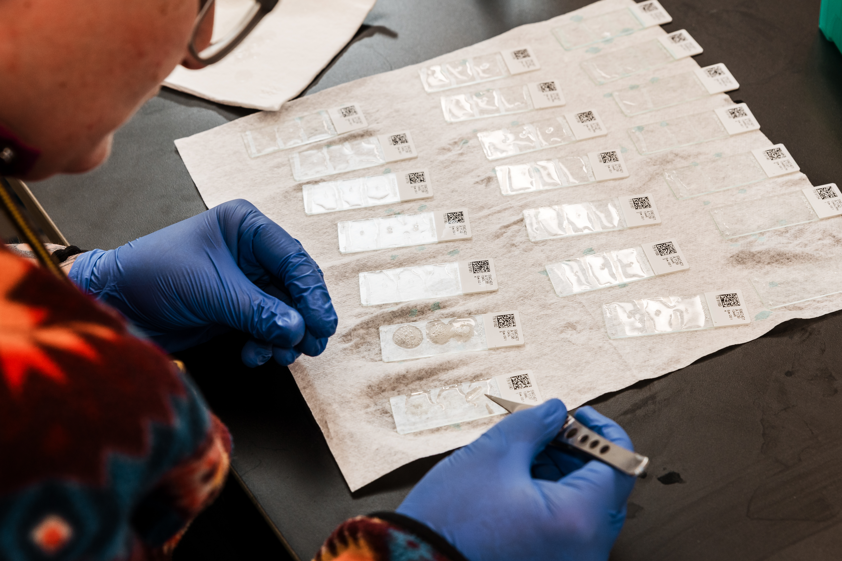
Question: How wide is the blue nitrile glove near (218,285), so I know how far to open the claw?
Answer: 7.8 cm

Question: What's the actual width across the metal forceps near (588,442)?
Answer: 1.1 cm

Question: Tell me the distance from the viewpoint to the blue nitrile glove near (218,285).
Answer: 45.0 cm

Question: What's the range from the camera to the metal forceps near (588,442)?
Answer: 38.3 cm

